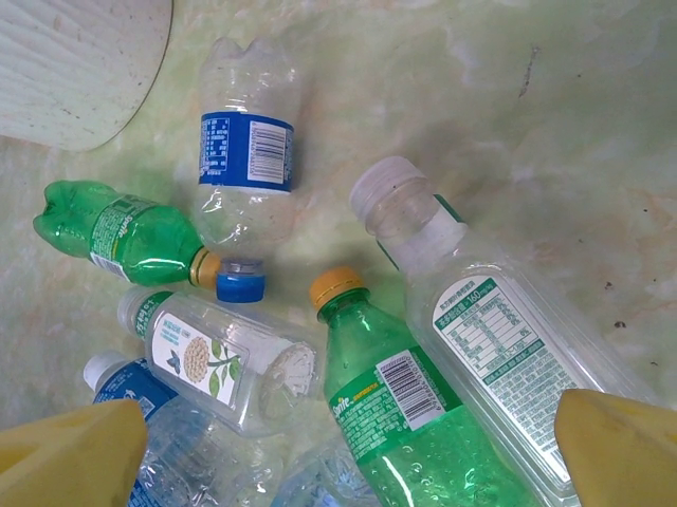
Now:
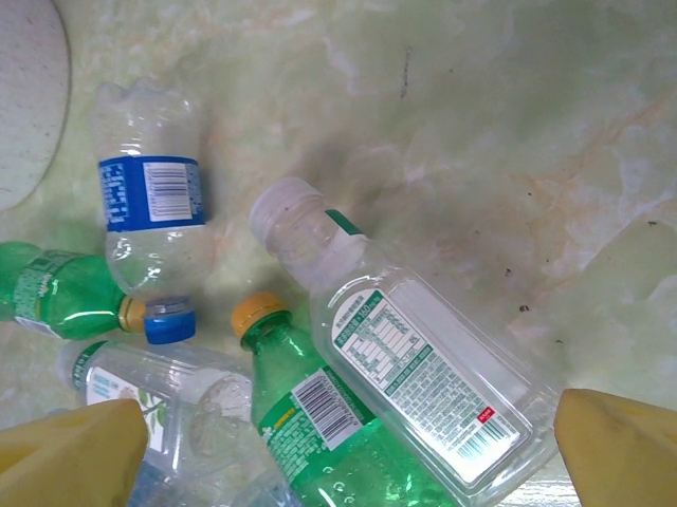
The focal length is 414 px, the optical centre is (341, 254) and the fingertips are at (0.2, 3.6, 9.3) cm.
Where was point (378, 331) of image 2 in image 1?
[486, 318]
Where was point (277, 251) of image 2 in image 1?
[376, 228]
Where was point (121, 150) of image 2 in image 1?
[229, 105]
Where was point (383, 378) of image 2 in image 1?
[484, 366]
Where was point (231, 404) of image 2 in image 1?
[294, 372]
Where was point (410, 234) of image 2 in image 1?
[507, 233]
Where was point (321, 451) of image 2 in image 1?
[401, 429]
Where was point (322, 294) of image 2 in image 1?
[424, 275]
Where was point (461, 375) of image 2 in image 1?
[572, 375]
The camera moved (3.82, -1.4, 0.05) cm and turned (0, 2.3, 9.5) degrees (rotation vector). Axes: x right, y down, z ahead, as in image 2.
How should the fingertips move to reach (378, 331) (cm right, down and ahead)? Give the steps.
In image 1: (486, 318)
Lens distortion: small
Without the rotation = (486, 318) rotated by (0, -2.3, -9.5) degrees = (476, 294)
Shift in x = 476 - 378 = 98 px
Pixels from centre = 476 - 341 = 135 px
Depth = (focal length · move right - pixels from centre · move ahead) / shift = (414 · 3.82 - 135 · 0.05) / 98 = (1581.48 - 6.75) / 98 = 1574.73 / 98 = 16.1 cm
Right of the camera = (x - centre x) · depth / focal length = (378 - 341) · 16.1 / 414 = 1.4 cm
Down from the camera = (y - centre y) · depth / focal length = (331 - 254) · 16.1 / 414 = 3.0 cm
From the fingertips = (right, down, depth) - fingertips = (1.4, 3.0, 16.1) - (0.2, 3.6, 9.3) = (1.2, -0.6, 6.8) cm
Between the fingers? no
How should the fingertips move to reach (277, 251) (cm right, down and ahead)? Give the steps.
In image 1: (376, 228)
Lens distortion: small
Without the rotation = (376, 228) rotated by (0, -2.3, -9.5) degrees = (355, 224)
Shift in x = 355 - 277 = 78 px
Pixels from centre = 355 - 341 = 14 px
Depth = (focal length · move right - pixels from centre · move ahead) / shift = (414 · 3.82 - 14 · 0.05) / 78 = (1581.48 - 0.7) / 78 = 1580.78 / 78 = 20.3 cm
Right of the camera = (x - centre x) · depth / focal length = (277 - 341) · 20.3 / 414 = -3.1 cm
Down from the camera = (y - centre y) · depth / focal length = (251 - 254) · 20.3 / 414 = -0.1 cm
From the fingertips = (right, down, depth) - fingertips = (-3.1, -0.1, 20.3) - (0.2, 3.6, 9.3) = (-3.3, -3.7, 11.0) cm
Between the fingers? no
